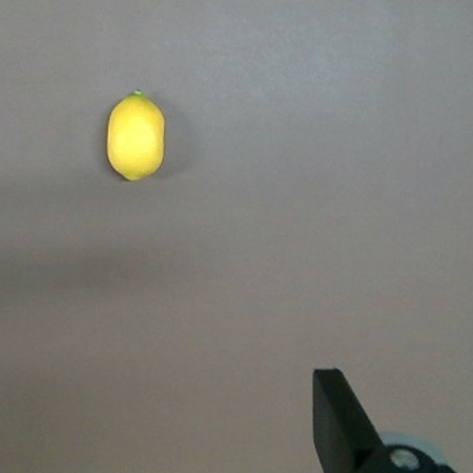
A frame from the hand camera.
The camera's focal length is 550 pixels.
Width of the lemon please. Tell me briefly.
Close to 0.056 meters.
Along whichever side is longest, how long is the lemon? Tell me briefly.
Looks like 0.093 meters.
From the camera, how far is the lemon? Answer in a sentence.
The depth is 0.554 meters.
